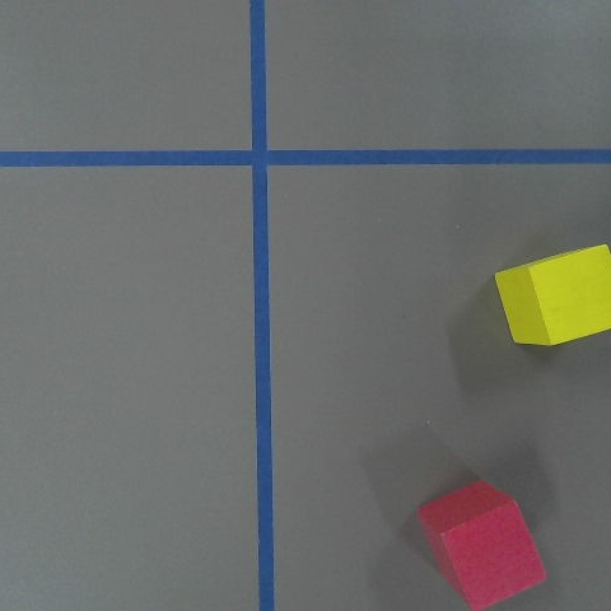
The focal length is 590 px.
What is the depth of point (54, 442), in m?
0.39
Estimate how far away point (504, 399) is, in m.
0.40
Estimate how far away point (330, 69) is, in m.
0.40
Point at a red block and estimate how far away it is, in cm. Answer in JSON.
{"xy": [476, 528], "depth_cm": 34.5}
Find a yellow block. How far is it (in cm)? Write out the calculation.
Position in the image: (563, 298)
Endpoints: (550, 258), (573, 339)
Apparent size = sqrt((573 - 550)^2 + (339 - 258)^2) = 84 px
Real size ≈ 4.9 cm
Distance = focal length * real size / apparent size = 590 * 4.9 / 84 = 34.4 cm
